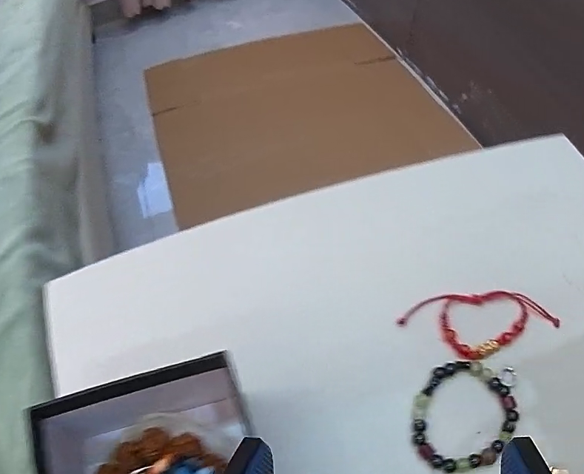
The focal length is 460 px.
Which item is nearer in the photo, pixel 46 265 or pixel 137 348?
pixel 137 348

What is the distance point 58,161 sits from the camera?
0.50 meters

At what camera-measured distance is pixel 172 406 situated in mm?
210

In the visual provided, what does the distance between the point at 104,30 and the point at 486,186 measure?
5.074 ft

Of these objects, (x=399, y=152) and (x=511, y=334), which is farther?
(x=399, y=152)

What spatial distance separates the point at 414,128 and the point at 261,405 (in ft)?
3.03

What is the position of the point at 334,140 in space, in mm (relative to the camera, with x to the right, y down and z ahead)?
(88, -219, 1011)

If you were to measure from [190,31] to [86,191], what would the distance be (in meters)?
0.96

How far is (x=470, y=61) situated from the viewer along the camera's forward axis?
0.94 metres

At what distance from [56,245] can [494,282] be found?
0.37 m

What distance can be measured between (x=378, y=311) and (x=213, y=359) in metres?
0.12

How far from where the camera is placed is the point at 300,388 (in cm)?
23.9

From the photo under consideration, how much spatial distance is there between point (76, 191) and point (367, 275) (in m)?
0.45

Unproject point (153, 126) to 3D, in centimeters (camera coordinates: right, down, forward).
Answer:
(-34.4, -27.8, 106.8)

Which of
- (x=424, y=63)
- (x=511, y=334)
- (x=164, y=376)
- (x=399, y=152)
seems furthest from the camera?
(x=424, y=63)

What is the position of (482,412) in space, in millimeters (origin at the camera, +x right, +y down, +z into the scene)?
(106, 97, 224)

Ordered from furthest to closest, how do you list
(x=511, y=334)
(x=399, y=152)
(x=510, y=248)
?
(x=399, y=152), (x=510, y=248), (x=511, y=334)

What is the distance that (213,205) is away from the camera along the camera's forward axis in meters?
0.91

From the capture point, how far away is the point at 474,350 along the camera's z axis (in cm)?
24.6

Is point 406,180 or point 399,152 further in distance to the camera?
point 399,152

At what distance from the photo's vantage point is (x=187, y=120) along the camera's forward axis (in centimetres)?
107.4

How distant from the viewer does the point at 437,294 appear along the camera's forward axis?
0.887ft

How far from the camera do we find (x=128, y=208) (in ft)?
3.02
